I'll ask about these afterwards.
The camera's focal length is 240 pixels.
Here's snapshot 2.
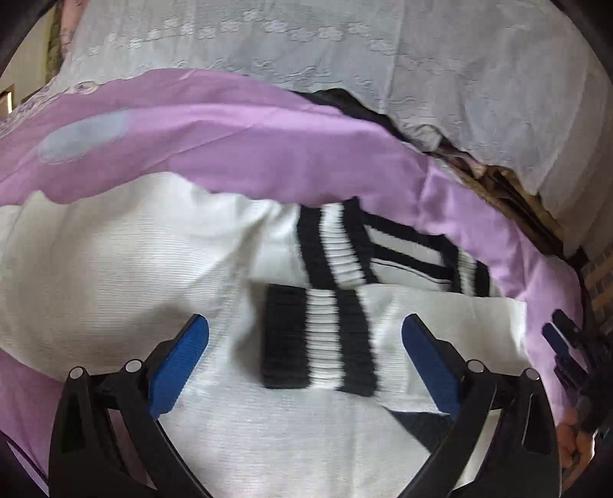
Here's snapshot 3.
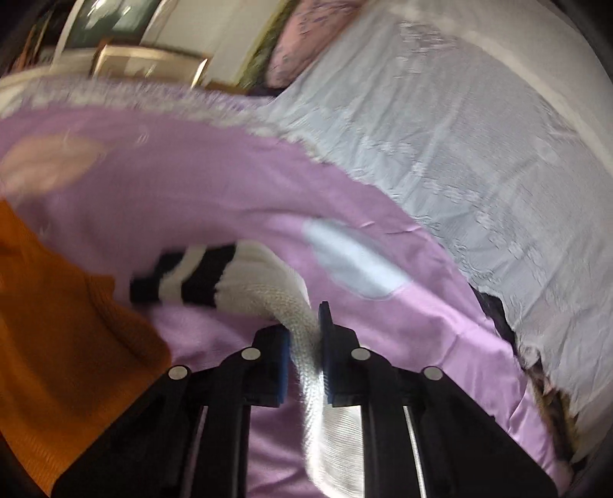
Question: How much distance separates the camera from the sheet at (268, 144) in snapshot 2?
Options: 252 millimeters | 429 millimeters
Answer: 252 millimeters

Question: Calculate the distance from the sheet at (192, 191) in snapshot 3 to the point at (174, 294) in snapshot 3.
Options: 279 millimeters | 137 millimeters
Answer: 137 millimeters

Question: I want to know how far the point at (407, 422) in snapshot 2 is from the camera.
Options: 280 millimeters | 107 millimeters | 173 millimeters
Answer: 107 millimeters

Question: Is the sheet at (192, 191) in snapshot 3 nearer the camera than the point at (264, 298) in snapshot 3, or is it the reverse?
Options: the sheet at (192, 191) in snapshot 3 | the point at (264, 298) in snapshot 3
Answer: the point at (264, 298) in snapshot 3

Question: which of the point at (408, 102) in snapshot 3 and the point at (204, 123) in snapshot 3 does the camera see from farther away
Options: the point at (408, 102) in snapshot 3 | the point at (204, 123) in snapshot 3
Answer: the point at (408, 102) in snapshot 3

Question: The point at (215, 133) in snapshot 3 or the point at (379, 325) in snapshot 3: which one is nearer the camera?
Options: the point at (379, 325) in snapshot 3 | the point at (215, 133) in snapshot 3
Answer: the point at (379, 325) in snapshot 3

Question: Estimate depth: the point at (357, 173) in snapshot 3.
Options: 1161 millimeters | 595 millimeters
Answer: 595 millimeters

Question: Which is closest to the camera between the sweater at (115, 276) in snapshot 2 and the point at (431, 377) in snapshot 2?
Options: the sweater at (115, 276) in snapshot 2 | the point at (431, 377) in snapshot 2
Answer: the point at (431, 377) in snapshot 2

